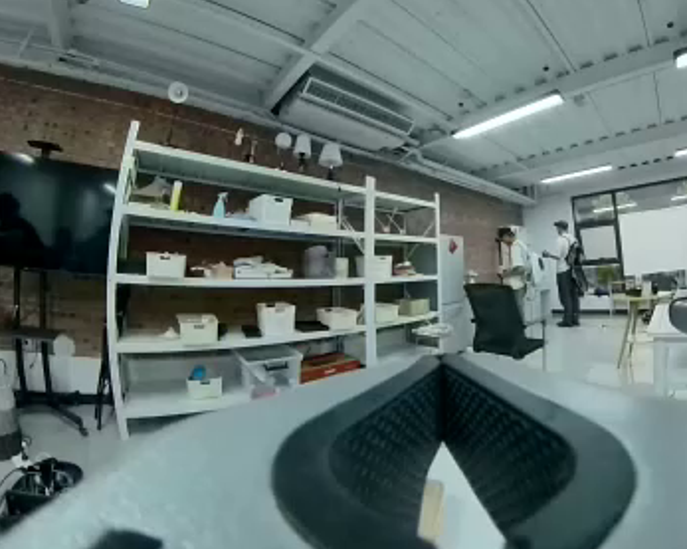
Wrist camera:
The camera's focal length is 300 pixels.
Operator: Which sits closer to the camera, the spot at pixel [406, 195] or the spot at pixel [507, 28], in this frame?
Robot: The spot at pixel [507, 28] is the nearer one.
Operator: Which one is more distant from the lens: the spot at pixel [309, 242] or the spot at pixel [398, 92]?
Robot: The spot at pixel [309, 242] is the more distant one.
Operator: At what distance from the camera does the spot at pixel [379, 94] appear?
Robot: The depth is 2.79 m.
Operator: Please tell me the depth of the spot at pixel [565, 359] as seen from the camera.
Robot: Estimated at 2.81 m.
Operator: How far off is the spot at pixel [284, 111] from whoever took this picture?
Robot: I'd estimate 2.79 m.
